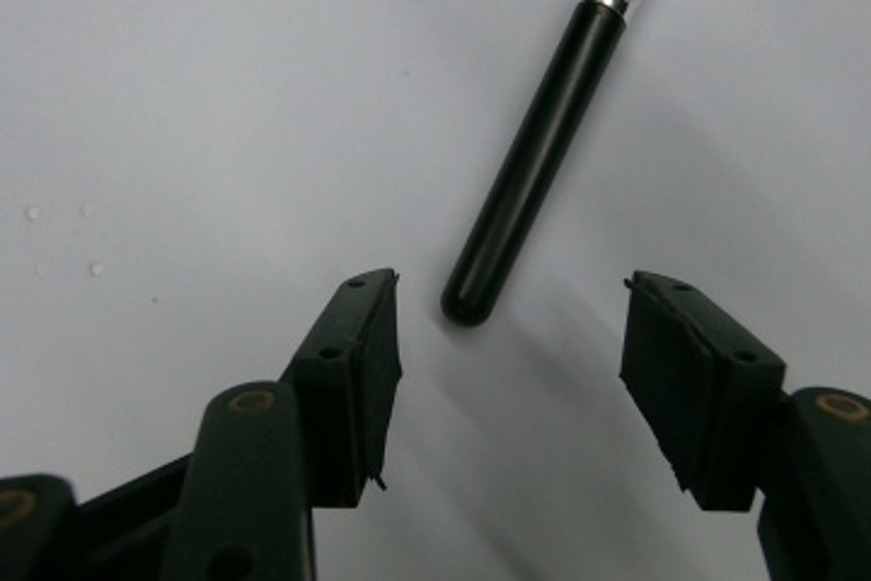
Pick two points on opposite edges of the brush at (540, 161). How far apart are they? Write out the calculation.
Actual span ≈ 1.1 cm
Opposite edges: (512, 148), (558, 170)
Apparent span = sqrt((558 - 512)^2 + (170 - 148)^2) = 51 px
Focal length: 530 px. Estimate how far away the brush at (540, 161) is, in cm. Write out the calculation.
Depth = focal length * actual span / apparent span = 530 * 1.1 / 51 = 11.4 cm
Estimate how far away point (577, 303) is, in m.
0.123
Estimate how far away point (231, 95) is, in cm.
12.9
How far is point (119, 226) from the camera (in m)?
0.130
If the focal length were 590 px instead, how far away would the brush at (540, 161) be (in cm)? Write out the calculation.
Depth = focal length * actual span / apparent span = 590 * 1.1 / 51 = 12.7 cm
